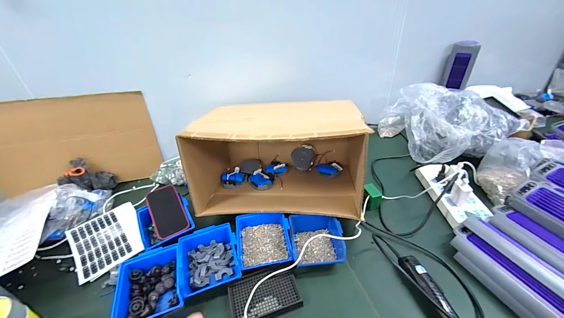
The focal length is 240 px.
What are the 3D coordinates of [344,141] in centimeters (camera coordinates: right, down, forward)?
(20.7, -5.8, 79.2)

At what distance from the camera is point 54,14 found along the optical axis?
65.7cm

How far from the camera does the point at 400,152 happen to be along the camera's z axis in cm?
84.2

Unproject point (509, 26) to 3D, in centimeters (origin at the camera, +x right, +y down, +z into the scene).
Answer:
(120.8, -70.2, 127.5)

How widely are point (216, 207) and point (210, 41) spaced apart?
2.221 ft

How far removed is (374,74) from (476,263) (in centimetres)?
68.0

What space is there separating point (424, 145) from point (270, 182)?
0.55 m

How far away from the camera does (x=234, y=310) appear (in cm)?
46.0

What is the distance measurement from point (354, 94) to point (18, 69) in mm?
1047

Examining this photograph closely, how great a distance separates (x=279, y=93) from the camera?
3.488 ft

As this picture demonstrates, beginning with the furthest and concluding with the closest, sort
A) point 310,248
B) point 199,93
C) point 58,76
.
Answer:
point 199,93
point 58,76
point 310,248

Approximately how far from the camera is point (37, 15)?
62.8 centimetres

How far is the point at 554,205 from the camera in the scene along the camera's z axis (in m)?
0.52

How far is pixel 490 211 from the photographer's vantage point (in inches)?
23.30

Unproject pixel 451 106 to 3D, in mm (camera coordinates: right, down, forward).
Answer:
(512, -158, 726)

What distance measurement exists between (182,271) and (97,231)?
34.4 cm

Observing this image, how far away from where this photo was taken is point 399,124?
1.00 metres

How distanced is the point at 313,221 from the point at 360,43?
26.79 inches

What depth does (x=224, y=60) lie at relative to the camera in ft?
3.24

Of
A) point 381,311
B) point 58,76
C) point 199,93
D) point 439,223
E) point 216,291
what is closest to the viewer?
point 381,311

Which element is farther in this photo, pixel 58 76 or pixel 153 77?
pixel 153 77

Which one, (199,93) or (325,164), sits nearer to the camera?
(325,164)

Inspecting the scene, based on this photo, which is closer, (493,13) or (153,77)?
(153,77)
